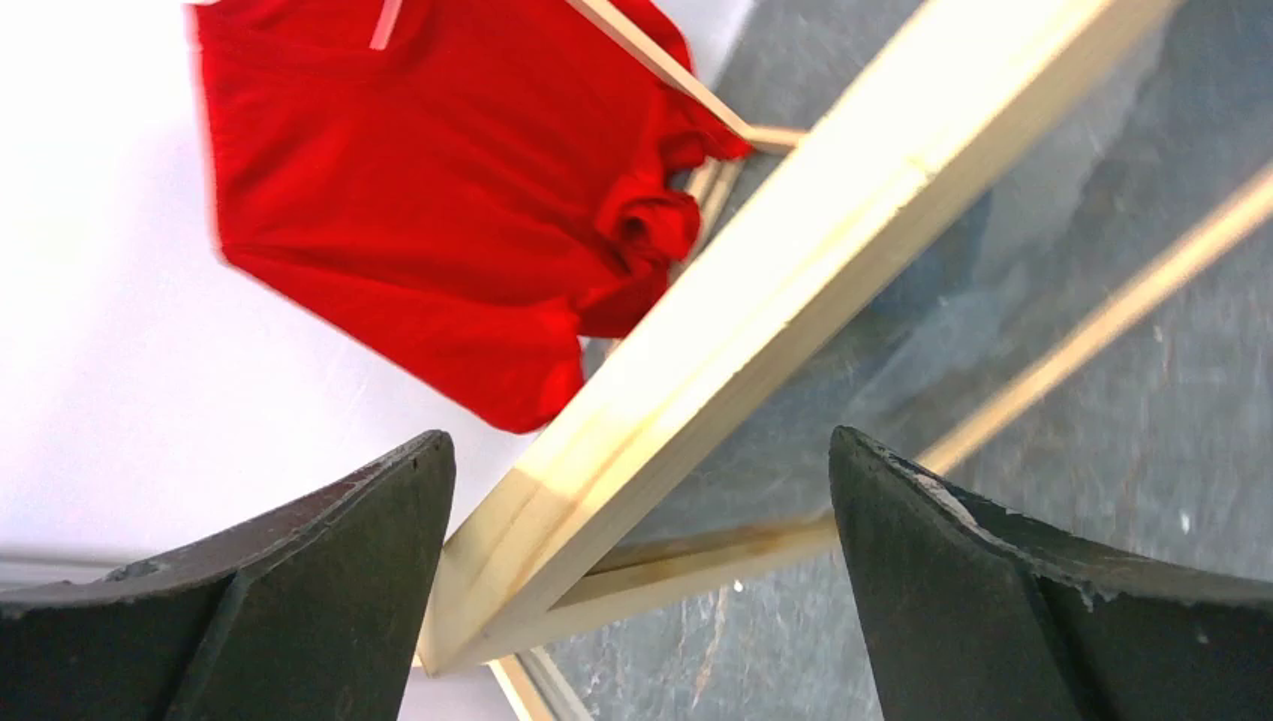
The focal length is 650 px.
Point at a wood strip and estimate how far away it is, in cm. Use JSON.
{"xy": [757, 304], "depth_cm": 11.4}
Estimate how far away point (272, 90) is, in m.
0.354
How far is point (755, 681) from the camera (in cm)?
47.5
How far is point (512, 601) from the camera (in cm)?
13.5
